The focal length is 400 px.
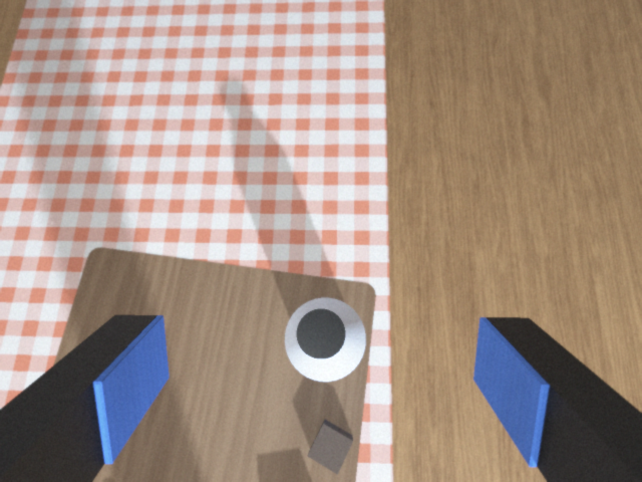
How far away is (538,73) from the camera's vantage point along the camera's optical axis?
1320 millimetres

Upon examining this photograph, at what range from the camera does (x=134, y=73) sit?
54.0 centimetres

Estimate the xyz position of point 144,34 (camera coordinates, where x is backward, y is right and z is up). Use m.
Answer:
(-0.558, -0.244, 0.286)

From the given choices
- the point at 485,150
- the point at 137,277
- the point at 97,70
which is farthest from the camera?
the point at 485,150

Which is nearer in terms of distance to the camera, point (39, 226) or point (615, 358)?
point (39, 226)

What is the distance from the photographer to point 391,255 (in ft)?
3.852

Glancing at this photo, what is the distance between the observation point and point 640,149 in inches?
48.29

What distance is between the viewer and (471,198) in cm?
121.1

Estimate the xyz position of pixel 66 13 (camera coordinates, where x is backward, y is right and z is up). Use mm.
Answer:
(-577, -364, 325)

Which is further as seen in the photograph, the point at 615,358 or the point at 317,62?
the point at 615,358

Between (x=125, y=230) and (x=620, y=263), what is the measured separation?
1.260 metres

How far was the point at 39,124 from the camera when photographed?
526 millimetres

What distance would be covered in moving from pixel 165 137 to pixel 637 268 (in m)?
1.263

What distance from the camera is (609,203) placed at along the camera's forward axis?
3.883 feet

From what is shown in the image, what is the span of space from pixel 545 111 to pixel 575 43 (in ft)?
0.957

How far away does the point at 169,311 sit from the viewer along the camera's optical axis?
1.462 feet

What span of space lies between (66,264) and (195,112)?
0.239m

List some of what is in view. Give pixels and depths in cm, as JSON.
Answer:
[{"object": "bottle", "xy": [325, 339], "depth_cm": 24.4}, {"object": "cube", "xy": [331, 446], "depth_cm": 37.0}]
